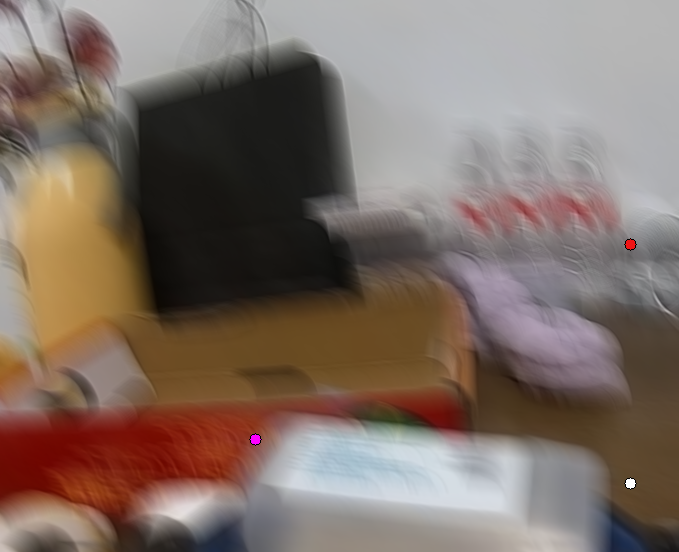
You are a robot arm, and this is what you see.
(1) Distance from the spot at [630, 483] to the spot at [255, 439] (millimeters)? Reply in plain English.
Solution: ~199 millimetres
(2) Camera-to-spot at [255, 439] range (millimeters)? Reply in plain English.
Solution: 249 millimetres from the camera.
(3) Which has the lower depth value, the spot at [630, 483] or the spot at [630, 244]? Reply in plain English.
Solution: Closer: the spot at [630, 483]
